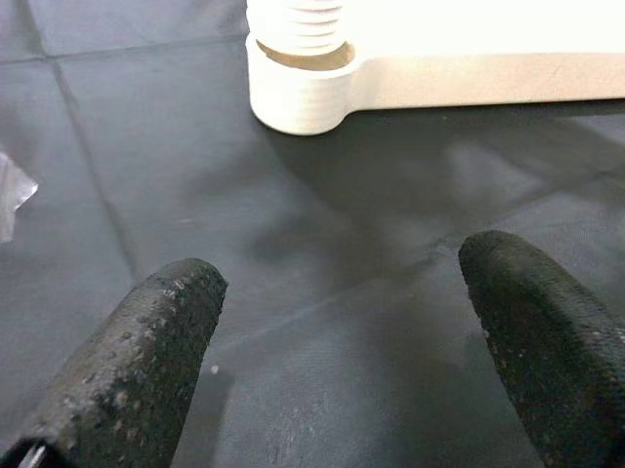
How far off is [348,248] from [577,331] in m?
0.11

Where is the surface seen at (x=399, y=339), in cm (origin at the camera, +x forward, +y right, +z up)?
(14.9, 3.1, -4.0)

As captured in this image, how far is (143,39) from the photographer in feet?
0.81

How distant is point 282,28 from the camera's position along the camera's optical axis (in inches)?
6.94

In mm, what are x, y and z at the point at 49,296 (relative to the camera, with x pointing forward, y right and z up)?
(139, -95, -22)

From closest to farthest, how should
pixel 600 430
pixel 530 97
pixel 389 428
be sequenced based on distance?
1. pixel 600 430
2. pixel 389 428
3. pixel 530 97

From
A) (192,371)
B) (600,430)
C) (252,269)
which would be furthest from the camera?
(252,269)

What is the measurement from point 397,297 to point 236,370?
0.07 metres

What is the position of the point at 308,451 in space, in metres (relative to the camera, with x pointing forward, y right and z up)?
(0.122, -0.003, -0.067)

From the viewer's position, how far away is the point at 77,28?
243 millimetres

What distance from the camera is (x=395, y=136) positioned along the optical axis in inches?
8.74

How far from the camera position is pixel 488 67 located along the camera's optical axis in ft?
0.79

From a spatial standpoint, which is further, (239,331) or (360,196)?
(360,196)

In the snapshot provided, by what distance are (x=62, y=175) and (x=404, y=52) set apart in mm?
185

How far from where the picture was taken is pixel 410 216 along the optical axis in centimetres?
18.7

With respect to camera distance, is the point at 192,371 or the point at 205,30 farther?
the point at 205,30

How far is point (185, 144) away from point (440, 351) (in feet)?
0.49

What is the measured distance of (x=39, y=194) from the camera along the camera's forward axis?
16.4cm

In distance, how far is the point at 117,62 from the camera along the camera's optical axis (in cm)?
22.7

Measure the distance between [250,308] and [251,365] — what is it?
2.1 cm

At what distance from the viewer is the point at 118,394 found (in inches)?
2.32

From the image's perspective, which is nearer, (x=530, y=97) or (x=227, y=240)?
(x=227, y=240)

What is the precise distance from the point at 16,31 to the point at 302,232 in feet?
0.71
